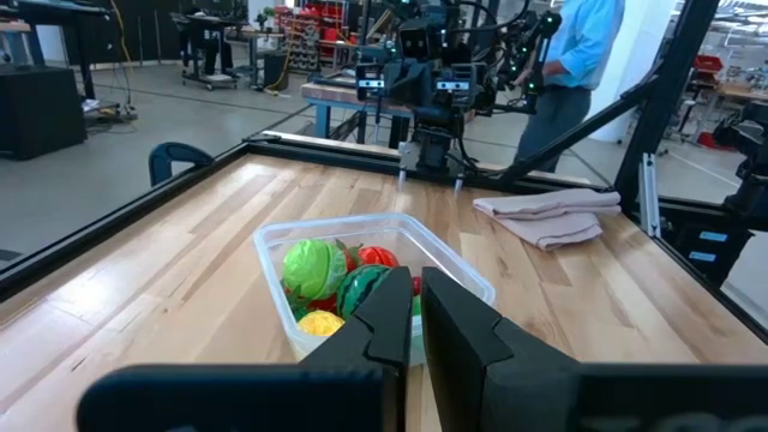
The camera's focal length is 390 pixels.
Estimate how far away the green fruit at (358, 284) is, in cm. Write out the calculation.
Real span ≈ 4.6 cm
Endpoints: (338, 306), (377, 265)
Span in the image = √((377 − 338)² + (306 − 265)²) = 57 px
Distance = focal length × real span ÷ span in the image = 390 × 4.6 ÷ 57 = 31.5 cm
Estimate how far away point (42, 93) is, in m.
2.808
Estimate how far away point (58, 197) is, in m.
2.340
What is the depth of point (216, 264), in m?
0.419
